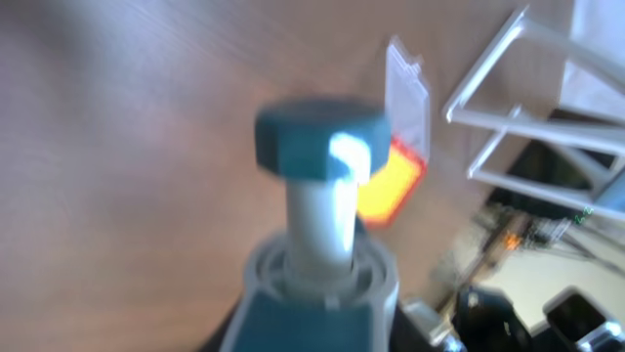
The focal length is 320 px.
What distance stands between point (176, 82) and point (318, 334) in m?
0.187

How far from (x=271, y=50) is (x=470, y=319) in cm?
33.7

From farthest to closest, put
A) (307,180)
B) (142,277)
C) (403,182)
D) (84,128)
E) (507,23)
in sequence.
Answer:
(507,23), (403,182), (142,277), (84,128), (307,180)

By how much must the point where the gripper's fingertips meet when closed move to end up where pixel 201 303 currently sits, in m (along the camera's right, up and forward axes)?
(-0.113, -0.101, 0.245)

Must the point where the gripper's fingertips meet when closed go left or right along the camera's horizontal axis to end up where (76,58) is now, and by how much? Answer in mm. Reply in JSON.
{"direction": "left", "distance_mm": 119}

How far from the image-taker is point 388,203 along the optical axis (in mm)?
368

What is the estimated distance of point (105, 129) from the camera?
19.0 centimetres

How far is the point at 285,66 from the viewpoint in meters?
0.248

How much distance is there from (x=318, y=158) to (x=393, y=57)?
0.298m

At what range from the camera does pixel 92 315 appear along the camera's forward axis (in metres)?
0.257

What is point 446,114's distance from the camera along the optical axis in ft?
1.530

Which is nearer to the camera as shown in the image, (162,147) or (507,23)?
(162,147)

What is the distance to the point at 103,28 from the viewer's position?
0.163 m

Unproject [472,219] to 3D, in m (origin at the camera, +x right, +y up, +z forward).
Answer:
(0.524, -0.133, 0.991)

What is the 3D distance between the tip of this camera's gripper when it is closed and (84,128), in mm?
167

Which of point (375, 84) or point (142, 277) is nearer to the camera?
point (142, 277)

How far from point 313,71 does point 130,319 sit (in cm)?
27.6

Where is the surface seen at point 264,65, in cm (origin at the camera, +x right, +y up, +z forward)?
(-3.1, 8.3, 23.5)

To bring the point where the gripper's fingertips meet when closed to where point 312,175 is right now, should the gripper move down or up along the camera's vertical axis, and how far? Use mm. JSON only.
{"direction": "up", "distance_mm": 36}

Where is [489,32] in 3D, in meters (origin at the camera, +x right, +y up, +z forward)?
(0.252, 0.197, 0.429)

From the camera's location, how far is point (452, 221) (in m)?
0.844

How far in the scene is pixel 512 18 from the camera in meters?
0.444

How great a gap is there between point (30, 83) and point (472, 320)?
0.419 meters

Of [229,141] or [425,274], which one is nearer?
[229,141]

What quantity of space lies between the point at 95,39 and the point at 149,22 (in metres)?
0.029

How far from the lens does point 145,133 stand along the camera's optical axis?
0.206 meters

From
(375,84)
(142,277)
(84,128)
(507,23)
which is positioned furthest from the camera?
(507,23)
